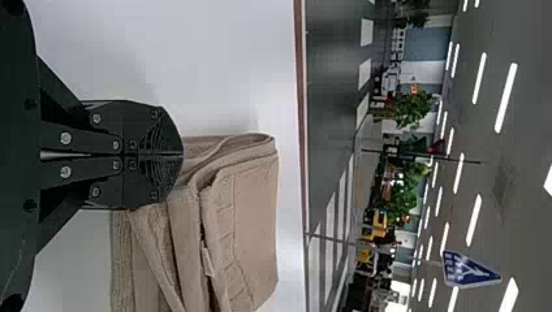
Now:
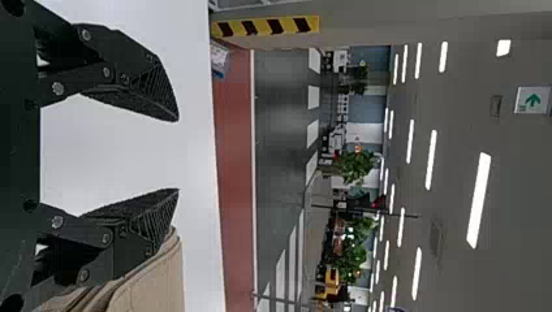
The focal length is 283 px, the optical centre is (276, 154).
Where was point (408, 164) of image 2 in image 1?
[473, 105]
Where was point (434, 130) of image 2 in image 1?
[513, 63]
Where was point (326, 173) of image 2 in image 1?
[377, 117]
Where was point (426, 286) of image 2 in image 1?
[484, 234]
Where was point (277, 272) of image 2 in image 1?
[328, 214]
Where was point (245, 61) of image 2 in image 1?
out of view
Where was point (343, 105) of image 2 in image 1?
[398, 42]
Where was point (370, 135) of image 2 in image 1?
[428, 75]
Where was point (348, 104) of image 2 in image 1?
[404, 40]
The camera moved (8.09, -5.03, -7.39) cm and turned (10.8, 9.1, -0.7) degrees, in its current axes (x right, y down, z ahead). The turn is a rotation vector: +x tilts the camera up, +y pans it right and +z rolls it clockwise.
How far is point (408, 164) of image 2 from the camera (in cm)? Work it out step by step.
Same point in image 1: (473, 105)
Lens distortion: small
With the camera's turn undone = (473, 105) rotated by (-10.8, -9.1, 0.7) degrees = (411, 163)
Shift in x = 411 - 408 = 3 px, too small to triangulate
Depth by eye ≈ 816.0 cm
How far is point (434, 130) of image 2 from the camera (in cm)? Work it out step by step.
Same point in image 1: (513, 63)
Lens distortion: small
With the camera's turn undone = (513, 63) rotated by (-10.8, -9.1, 0.7) degrees = (439, 128)
Shift in x = 439 - 434 = 5 px, too small to triangulate
Depth by eye ≈ 582.3 cm
